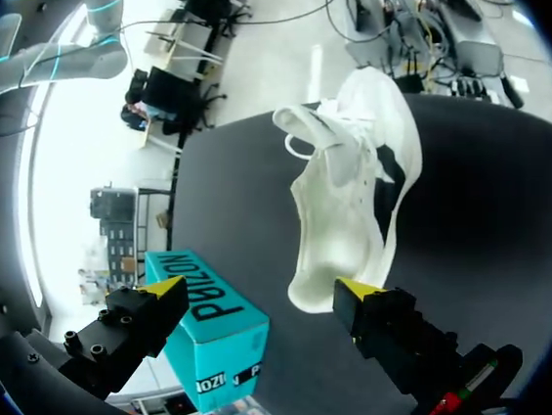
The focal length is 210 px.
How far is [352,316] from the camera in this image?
8.2cm

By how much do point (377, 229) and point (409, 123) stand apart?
128 mm

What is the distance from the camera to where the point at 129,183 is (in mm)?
2364

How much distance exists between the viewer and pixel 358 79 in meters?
0.197

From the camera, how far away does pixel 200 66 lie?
263.1 centimetres

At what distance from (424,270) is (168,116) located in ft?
7.999

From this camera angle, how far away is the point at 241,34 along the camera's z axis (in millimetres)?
2005

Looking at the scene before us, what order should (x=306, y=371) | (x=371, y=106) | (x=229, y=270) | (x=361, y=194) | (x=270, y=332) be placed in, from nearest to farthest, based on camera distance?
(x=361, y=194) < (x=371, y=106) < (x=306, y=371) < (x=270, y=332) < (x=229, y=270)

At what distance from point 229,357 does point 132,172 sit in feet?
9.629

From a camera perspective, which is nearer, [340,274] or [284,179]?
[340,274]

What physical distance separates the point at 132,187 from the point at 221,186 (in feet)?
8.808

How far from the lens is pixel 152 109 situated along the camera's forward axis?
1.655 m

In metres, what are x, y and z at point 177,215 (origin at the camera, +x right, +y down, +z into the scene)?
(-0.390, 0.035, 0.753)

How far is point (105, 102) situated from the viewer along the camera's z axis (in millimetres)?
1829

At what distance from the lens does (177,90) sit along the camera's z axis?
70.38 inches

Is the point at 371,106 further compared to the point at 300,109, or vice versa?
the point at 371,106

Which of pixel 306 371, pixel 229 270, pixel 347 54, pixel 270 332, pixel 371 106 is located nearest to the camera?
pixel 371 106

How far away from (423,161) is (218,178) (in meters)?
0.464

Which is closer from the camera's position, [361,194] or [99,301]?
[361,194]

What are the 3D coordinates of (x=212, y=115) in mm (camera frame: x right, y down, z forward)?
(-768, -1122, 2273)

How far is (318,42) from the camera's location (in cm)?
119.6

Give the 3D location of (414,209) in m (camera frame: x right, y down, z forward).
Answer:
(0.163, 0.004, 0.202)

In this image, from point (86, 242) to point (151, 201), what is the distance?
1238 mm
